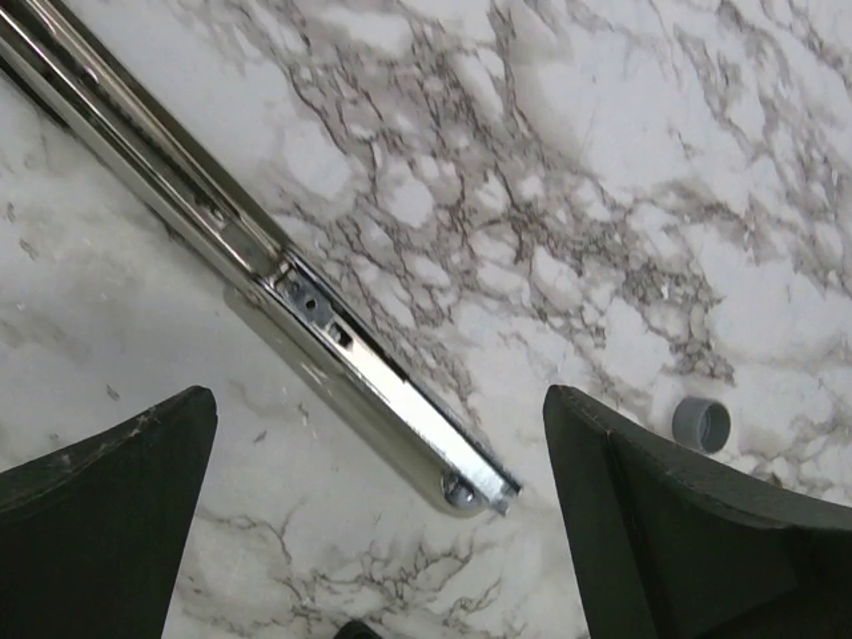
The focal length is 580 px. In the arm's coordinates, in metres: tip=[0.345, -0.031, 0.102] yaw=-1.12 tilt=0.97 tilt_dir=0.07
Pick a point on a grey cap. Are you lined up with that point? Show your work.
Grey cap: at (700, 420)
Going straight down, the gripper lands at: (280, 374)
Offset right in the image ≈ 0.239 m
Offset up in the image ≈ -0.036 m
Image right, in the arm's axes = (cos(yaw), sin(yaw)) = (cos(-1.12), sin(-1.12)) = (0.436, -0.900)
Image up, in the arm's axes = (-sin(yaw), cos(yaw)) = (0.900, 0.436)
Move = offset right × image right + offset up × image up = 0.239 × (0.436, -0.900) + (-0.036) × (0.900, 0.436) = (0.072, -0.231) m
Target = tip + move = (0.345, -0.031) + (0.072, -0.231) = (0.417, -0.262) m
Distance to move = √(0.072² + (-0.231)²) = 0.242 m
Lined up (within 0.02 m)? 0.242 ≥ 0.02, so no
